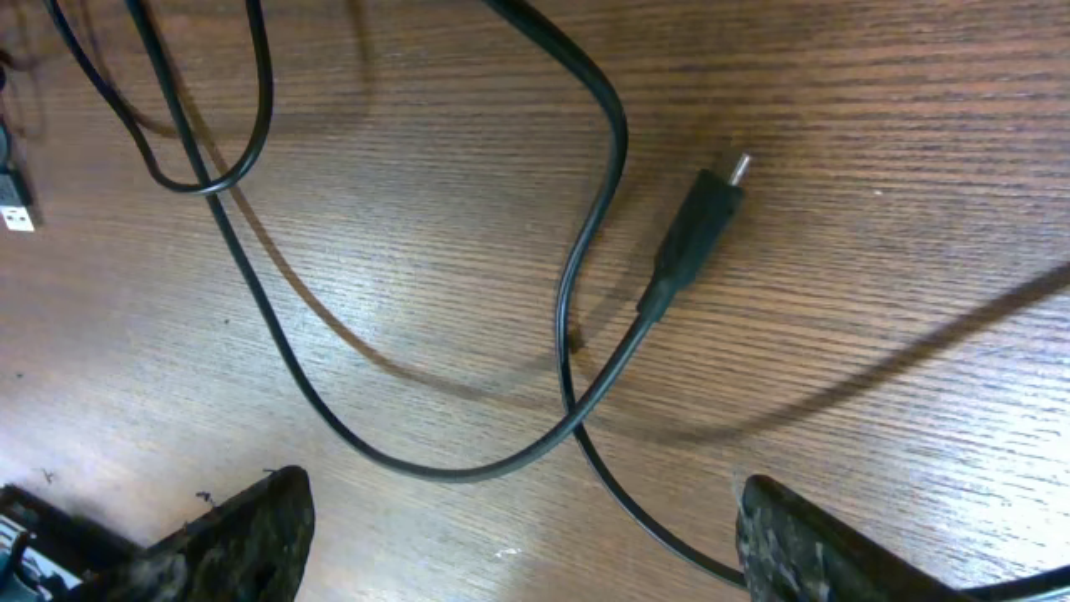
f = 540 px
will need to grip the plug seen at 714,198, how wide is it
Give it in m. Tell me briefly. roughly 0.011 metres
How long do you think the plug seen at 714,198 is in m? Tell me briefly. close to 0.042 metres
